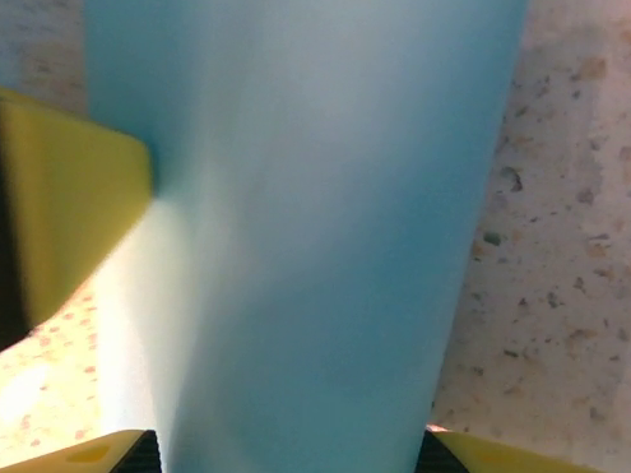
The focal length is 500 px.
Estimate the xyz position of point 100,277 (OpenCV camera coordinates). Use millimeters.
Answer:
(-51, 10, 115)

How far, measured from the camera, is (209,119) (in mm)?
97

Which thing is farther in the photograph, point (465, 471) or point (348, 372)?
point (348, 372)

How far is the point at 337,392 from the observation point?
0.320 feet

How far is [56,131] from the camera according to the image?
0.073m

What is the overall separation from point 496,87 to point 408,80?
0.014 metres

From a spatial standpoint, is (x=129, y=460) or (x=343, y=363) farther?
(x=343, y=363)

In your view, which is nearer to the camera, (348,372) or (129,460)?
(129,460)

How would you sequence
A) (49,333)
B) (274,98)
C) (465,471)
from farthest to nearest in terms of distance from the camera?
(49,333)
(274,98)
(465,471)

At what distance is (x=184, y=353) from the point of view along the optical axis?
109mm

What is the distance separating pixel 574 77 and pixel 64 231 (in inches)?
3.28

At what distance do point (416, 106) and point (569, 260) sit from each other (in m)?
0.037

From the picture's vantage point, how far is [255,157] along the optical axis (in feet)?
0.312

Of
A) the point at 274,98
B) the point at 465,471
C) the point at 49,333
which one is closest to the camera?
the point at 465,471

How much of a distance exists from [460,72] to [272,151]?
3.5 centimetres

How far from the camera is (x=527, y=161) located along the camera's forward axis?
0.086m

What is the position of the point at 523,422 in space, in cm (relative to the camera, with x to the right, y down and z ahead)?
(3.9, 3.5, 9.5)

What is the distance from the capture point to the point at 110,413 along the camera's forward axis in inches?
4.93

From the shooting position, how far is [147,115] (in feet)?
0.336

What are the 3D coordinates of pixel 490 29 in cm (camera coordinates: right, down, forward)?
(2.7, -3.2, 8.2)

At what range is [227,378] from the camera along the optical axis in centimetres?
10.5
